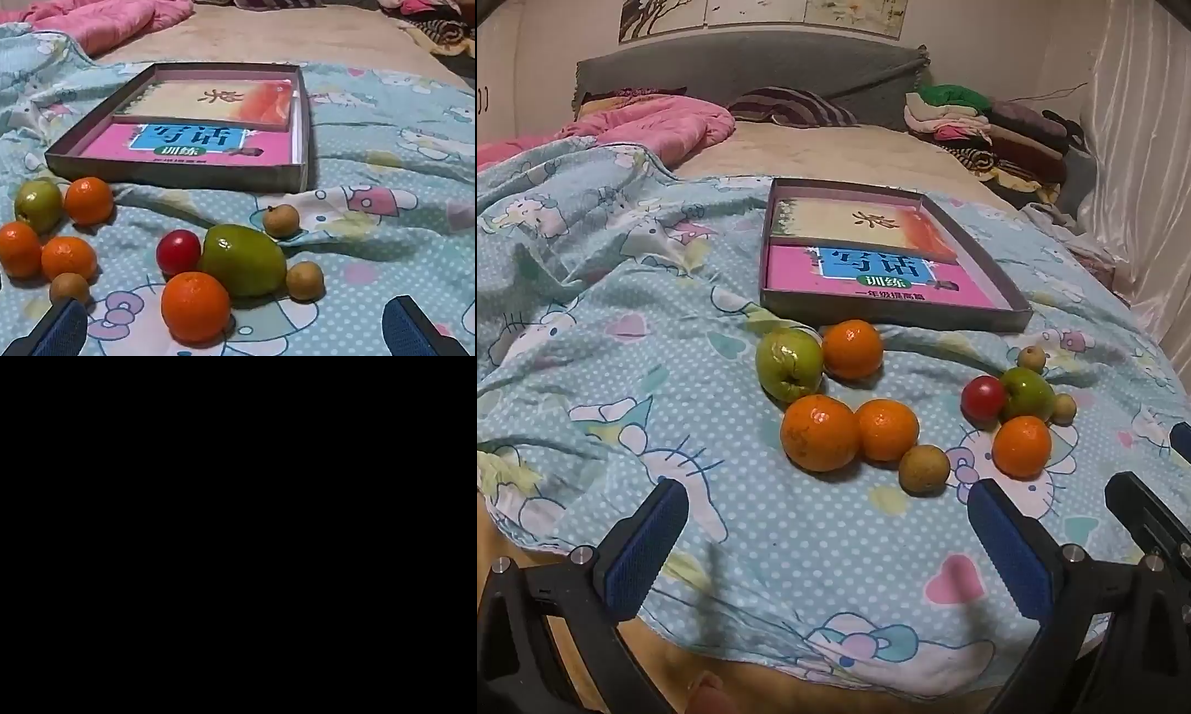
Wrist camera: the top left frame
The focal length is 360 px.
Q1. Let's figure out how wide the orange located at 195,306 is. Measure in centimeters. Round it. Just the number.
A1. 4

Q2. Range to the green mango-shaped fruit located at 243,260? Measure in centimeters. Round it. Just the number.
A2. 20

Q3. Work out whether the red cherry tomato located at 178,253 or the orange located at 195,306 is the more distant one.
A3. red cherry tomato

